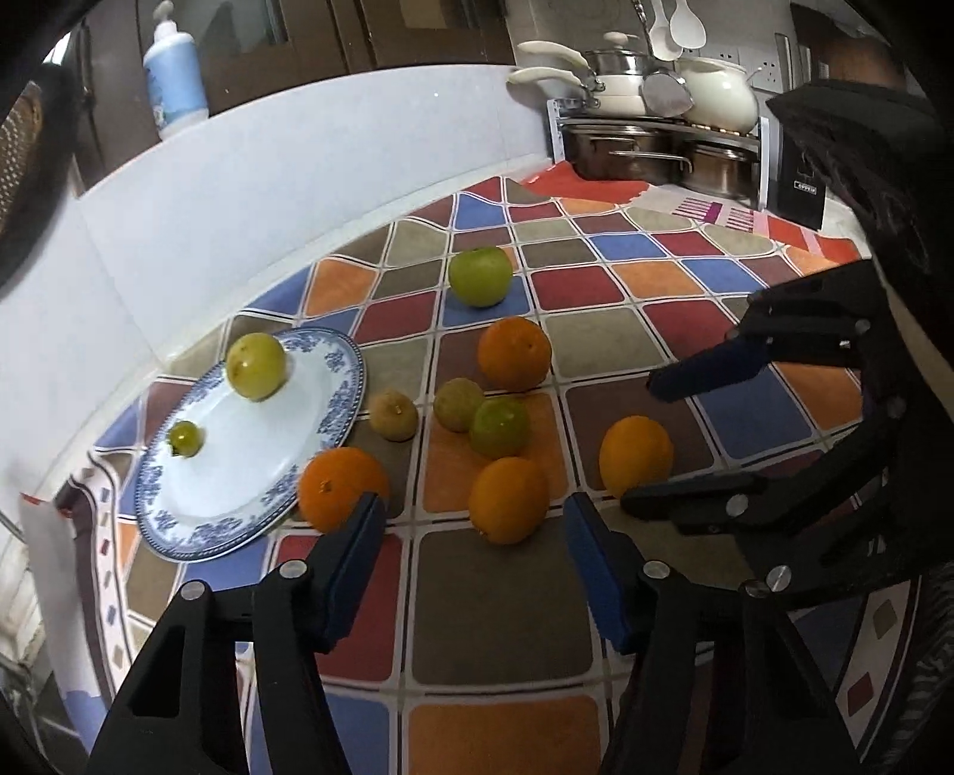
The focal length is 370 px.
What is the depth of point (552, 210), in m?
0.437
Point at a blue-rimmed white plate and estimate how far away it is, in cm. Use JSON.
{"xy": [179, 512], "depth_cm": 17.7}
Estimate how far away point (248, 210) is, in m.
0.280
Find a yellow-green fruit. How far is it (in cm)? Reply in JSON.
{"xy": [256, 365], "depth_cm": 22.5}
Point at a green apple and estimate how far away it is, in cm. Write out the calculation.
Position in the image: (480, 276)
Endpoints: (449, 285), (513, 271)
Size in the image = √((513 - 449)² + (285 - 271)²) = 66 px
Actual size ≈ 4.9 cm
Distance = focal length · actual size / size in the image = 370 · 4.9 / 66 = 27.5 cm
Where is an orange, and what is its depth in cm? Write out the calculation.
Position in the image: (508, 492)
Endpoints: (502, 458), (515, 544)
Size in the image = √((515 - 502)² + (544 - 458)²) = 87 px
Actual size ≈ 3.4 cm
Distance = focal length · actual size / size in the image = 370 · 3.4 / 87 = 14.5 cm
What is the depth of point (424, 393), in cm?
22.0
